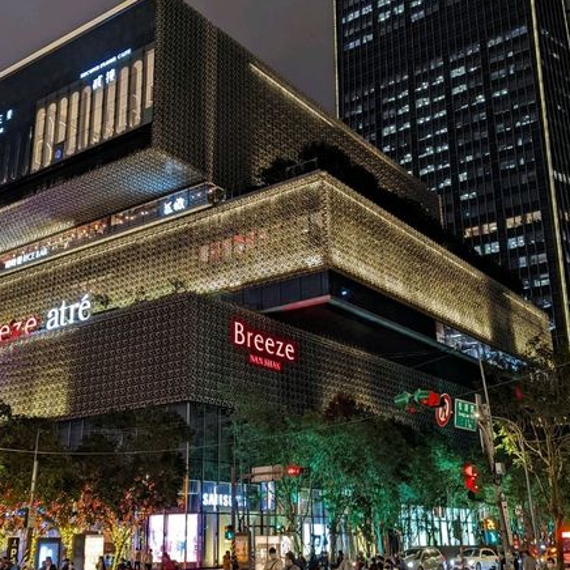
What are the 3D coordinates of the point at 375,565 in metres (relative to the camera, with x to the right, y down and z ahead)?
(2.55, 7.88, 20.45)

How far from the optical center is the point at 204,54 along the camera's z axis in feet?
242

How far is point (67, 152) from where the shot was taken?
246 feet

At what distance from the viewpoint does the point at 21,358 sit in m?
66.7

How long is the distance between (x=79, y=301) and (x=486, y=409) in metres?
51.8

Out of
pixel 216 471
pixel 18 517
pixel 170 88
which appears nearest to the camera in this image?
pixel 18 517

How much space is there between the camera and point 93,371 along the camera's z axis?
59885mm

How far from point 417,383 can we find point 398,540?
21761mm

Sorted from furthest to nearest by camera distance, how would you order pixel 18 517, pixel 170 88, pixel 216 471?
pixel 170 88 → pixel 216 471 → pixel 18 517

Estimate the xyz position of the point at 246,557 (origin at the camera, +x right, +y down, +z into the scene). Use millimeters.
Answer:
(-2559, 18012, 47783)

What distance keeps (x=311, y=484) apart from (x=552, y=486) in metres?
16.8

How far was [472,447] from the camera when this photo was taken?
238 ft

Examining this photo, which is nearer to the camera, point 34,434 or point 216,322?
point 34,434

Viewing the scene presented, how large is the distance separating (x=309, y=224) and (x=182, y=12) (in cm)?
2617

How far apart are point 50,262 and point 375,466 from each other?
45950 mm

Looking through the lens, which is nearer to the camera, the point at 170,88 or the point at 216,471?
the point at 216,471

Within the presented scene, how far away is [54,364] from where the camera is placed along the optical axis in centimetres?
6355

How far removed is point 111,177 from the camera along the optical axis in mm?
71072

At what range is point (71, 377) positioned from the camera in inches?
2431

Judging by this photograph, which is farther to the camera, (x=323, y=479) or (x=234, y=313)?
(x=234, y=313)

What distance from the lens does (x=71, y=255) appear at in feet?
253

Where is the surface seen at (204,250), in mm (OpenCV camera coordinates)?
(-7615, -3283, 68359)

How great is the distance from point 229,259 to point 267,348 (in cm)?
1140
